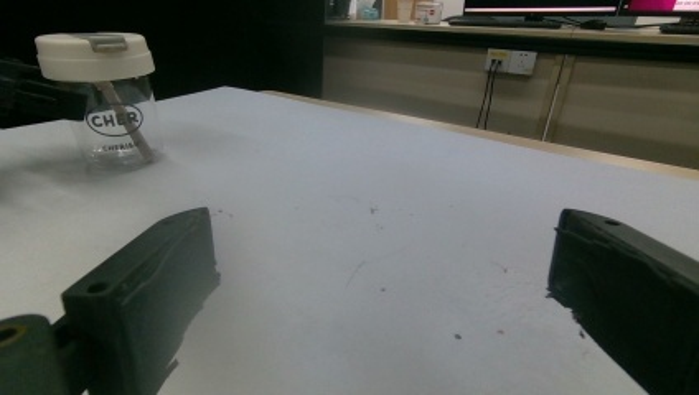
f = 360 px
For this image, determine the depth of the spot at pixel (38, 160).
36.3 centimeters
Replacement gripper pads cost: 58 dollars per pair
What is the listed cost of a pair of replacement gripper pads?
58 dollars
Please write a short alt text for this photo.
Dark gripper jaws over a white table with a clear lidded cup nearby.
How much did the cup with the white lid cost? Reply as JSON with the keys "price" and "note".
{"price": null, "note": "The photo doesn't show what the cup cost, so I can't tell."}
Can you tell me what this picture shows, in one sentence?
A robot gripper's two dark jaws reach over a pale tabletop with a clear, white-lidded cup on the left, while a desk with monitors stands in the background.
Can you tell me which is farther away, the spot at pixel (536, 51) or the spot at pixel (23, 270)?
the spot at pixel (536, 51)
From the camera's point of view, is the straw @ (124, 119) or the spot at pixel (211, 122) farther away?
the spot at pixel (211, 122)
